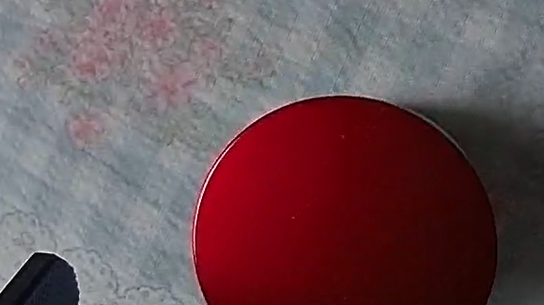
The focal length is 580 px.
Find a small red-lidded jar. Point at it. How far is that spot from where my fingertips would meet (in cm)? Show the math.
Where the fingertips would meet: pixel (320, 248), depth ≈ 13.1 cm
Small red-lidded jar: pixel (345, 241), depth ≈ 8.7 cm
Forward = object depth - fingertip depth = 8.7 - 13.1 = -4.4 cm
Right of the fingertips ≈ 0.4 cm
Down from the fingertips ≈ -1.3 cm
Straight-line distance = √(forward² + right² + down²) = √((-4.4)² + 0.4² + (-1.3)²) = 4.6 cm
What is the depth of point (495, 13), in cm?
11.9
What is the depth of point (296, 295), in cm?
8.8
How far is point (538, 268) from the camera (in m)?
0.12
